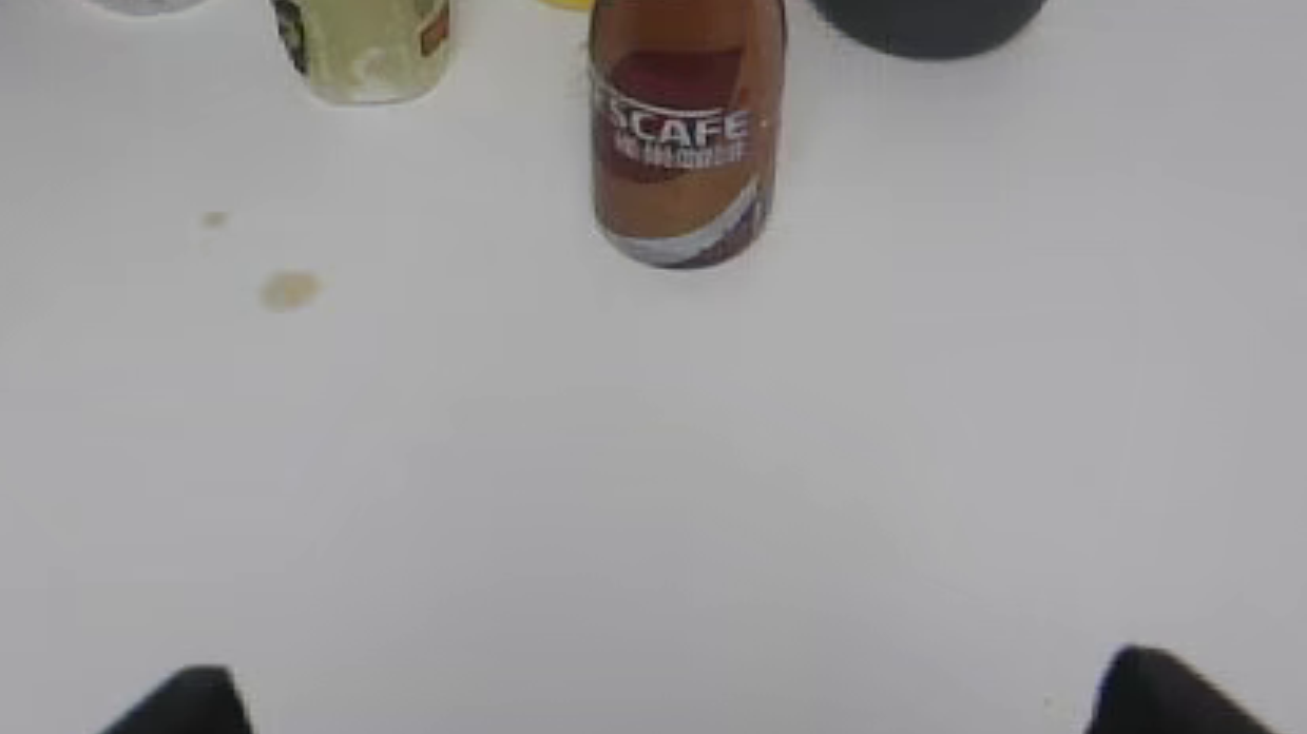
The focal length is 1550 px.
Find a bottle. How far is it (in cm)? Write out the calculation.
Position in the image: (685, 17)
Endpoints: (593, 12), (783, 12)
Size in pixels = 783 - 593 = 190 px
Physical size ≈ 5.1 cm
Depth = focal length * physical size / size in pixels = 1550 * 5.1 / 190 = 41.6 cm
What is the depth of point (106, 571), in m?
0.40
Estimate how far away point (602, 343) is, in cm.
45.0
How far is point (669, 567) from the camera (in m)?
0.40
